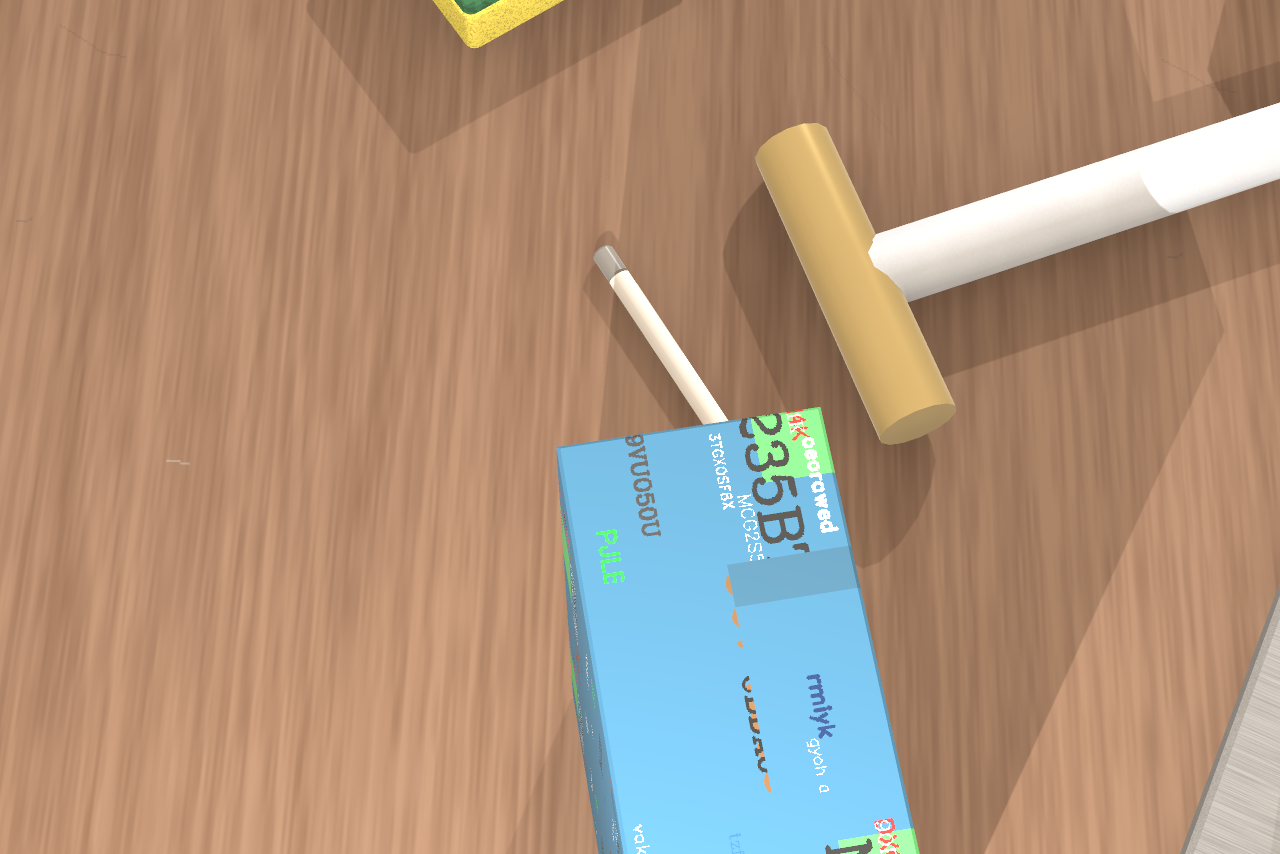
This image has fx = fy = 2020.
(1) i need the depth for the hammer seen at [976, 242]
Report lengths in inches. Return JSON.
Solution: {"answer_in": 26.3}
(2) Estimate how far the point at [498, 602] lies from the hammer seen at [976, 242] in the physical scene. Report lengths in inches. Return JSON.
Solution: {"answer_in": 7.7}
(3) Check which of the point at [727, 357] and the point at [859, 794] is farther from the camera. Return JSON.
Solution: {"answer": "point at [727, 357]"}
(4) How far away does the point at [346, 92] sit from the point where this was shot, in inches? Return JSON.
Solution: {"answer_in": 28.1}
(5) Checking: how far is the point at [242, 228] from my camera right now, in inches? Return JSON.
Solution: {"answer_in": 27.3}
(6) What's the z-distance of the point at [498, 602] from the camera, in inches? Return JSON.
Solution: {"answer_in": 25.3}
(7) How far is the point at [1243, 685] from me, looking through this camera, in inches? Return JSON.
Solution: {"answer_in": 24.8}
